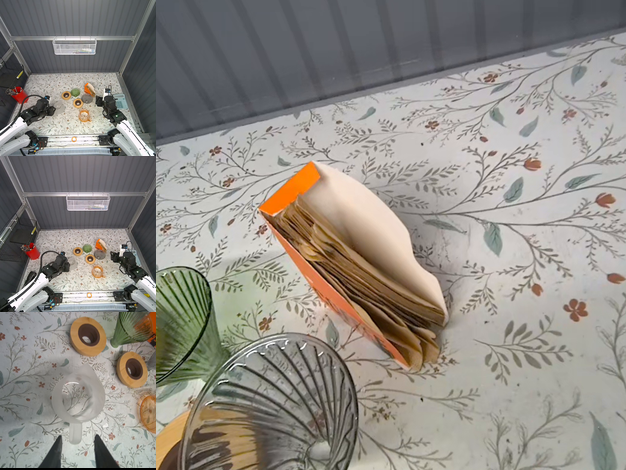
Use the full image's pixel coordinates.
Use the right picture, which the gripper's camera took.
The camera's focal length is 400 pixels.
Taking depth into account, the filters at (376, 251) and the surface at (463, 320) are 8.7 cm apart.
The camera is separated from the filters at (376, 251) by 31.3 cm.
The surface at (489, 320) appears at a camera distance of 31.4 cm.
Measured point to point, the surface at (460, 308) and the surface at (489, 320) are 2.4 cm apart.
